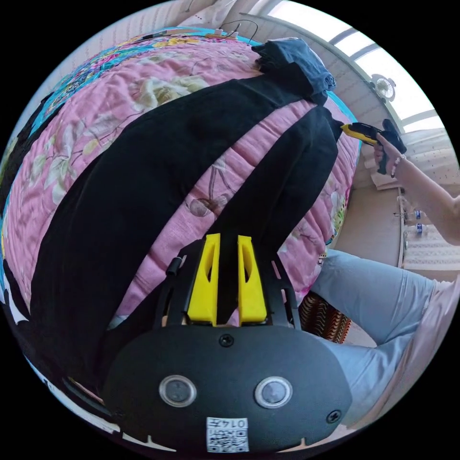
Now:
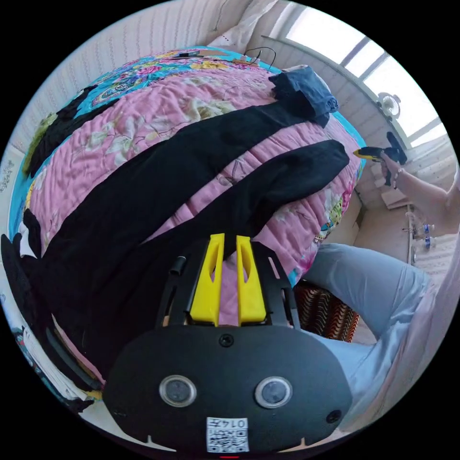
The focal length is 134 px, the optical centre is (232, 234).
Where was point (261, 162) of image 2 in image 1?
[252, 165]
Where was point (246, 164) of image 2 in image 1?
[229, 171]
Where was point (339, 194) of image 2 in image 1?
[343, 194]
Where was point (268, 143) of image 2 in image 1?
[259, 132]
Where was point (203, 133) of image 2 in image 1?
[160, 128]
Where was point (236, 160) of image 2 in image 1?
[214, 167]
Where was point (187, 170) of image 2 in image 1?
[138, 201]
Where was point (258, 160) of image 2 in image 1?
[248, 162]
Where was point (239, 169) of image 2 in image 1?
[219, 182]
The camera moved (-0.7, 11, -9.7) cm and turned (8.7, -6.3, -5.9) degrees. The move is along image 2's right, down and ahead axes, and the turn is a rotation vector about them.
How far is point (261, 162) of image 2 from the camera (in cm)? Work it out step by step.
In image 1: (252, 165)
Lens distortion: too large to triangulate
Estimated depth: about 32.9 cm
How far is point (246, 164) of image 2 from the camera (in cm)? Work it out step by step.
In image 1: (229, 171)
Lens distortion: too large to triangulate
Estimated depth: about 31.9 cm
